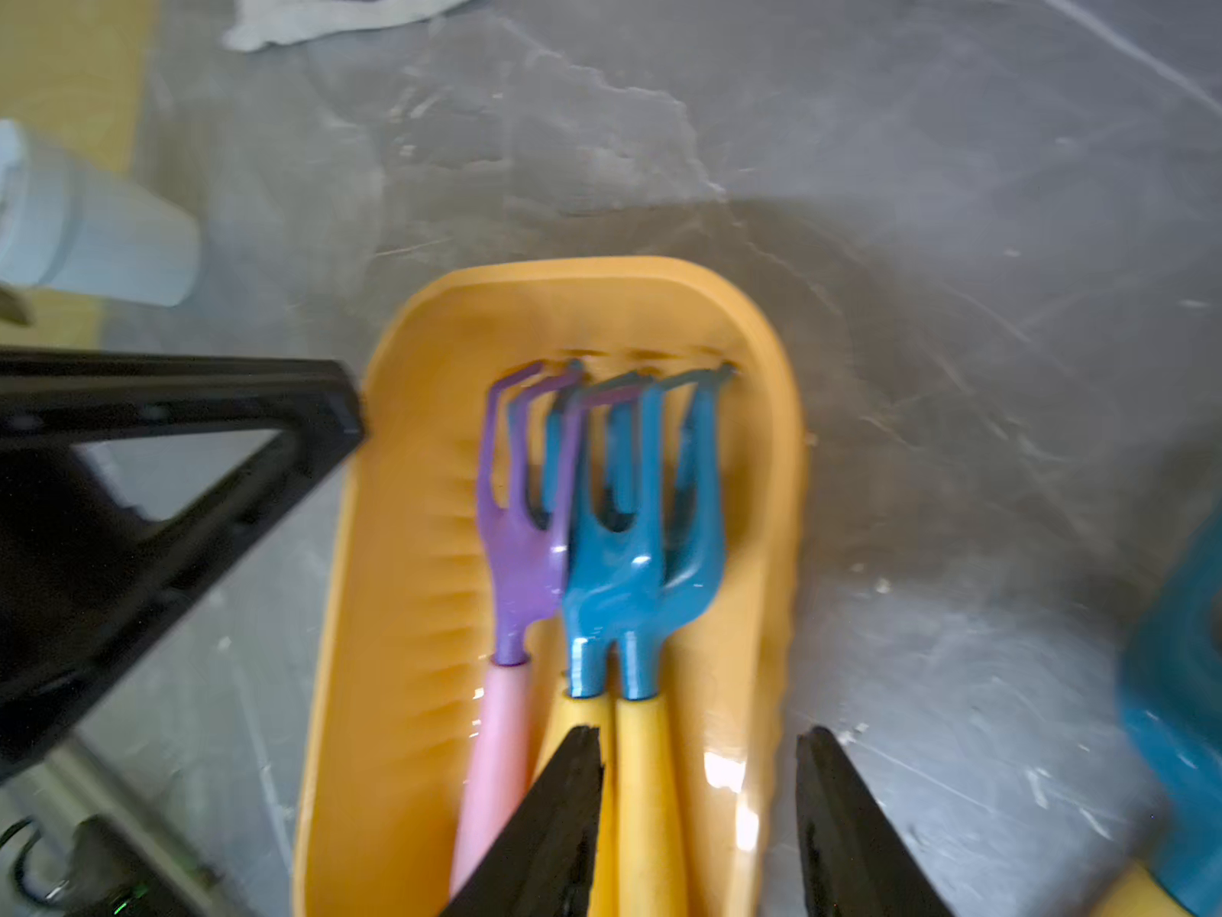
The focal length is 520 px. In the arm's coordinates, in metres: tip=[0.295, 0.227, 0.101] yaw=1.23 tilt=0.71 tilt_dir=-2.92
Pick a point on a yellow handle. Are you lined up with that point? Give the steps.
Yellow handle: pixel (651, 838)
Spot straight below the gripper: (740, 705)
Offset right in the picture: about -0.047 m
Offset up in the picture: about -0.059 m
Picture right, in the arm's axes = (cos(yaw), sin(yaw)) = (cos(1.23), sin(1.23)) = (0.334, 0.942)
Picture up, in the arm's axes = (-sin(yaw), cos(yaw)) = (-0.942, 0.334)
Move = offset right * picture right + offset up * picture up = -0.047 * (0.334, 0.942) + (-0.059) * (-0.942, 0.334) = (0.040, -0.064) m
Goal = tip + move = (0.295, 0.227) + (0.040, -0.064) = (0.335, 0.163) m
Distance to move = sqrt(0.040^2 + (-0.064)^2) = 0.075 m
Lined up (within 0.02 m)? 0.075 >= 0.02, so no
